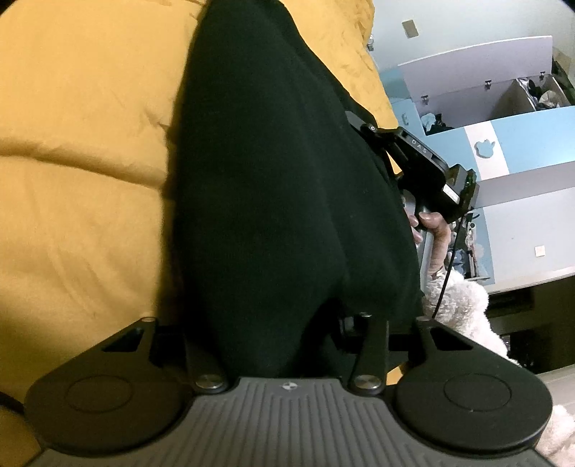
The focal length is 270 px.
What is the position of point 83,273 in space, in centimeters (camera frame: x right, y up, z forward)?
(-8.7, -1.7, 8.8)

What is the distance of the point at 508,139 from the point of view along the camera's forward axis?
3.756 feet

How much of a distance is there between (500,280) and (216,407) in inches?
82.94

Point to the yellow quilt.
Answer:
(79,180)

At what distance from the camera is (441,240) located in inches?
14.29

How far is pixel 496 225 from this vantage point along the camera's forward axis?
1.536m

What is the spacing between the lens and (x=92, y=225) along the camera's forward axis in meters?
0.093

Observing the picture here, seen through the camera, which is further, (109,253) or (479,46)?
(479,46)

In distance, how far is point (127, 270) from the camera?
4.17 inches

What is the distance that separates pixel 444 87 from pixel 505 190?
0.851 meters

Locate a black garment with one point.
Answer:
(273, 187)

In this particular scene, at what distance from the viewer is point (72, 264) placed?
0.273 ft

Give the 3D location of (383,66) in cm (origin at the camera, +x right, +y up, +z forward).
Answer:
(79.6, 140.7, 181.6)

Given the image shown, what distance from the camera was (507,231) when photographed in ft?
4.835

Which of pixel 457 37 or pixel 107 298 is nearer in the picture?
pixel 107 298

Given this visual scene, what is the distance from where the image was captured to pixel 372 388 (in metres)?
0.055

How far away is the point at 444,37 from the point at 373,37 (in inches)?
23.35

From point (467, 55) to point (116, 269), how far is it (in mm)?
2050
